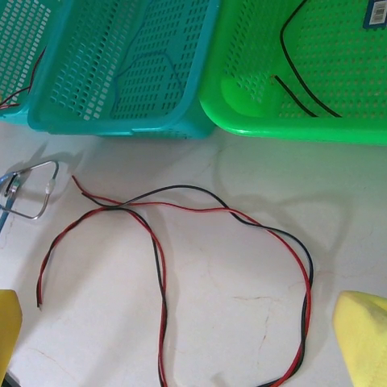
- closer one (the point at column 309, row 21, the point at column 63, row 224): The point at column 309, row 21
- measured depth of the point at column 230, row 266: 326 millimetres
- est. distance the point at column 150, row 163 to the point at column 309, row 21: 248 millimetres
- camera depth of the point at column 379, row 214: 278 millimetres
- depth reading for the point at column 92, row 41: 464 millimetres
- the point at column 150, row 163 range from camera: 418 millimetres
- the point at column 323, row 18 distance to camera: 353 millimetres
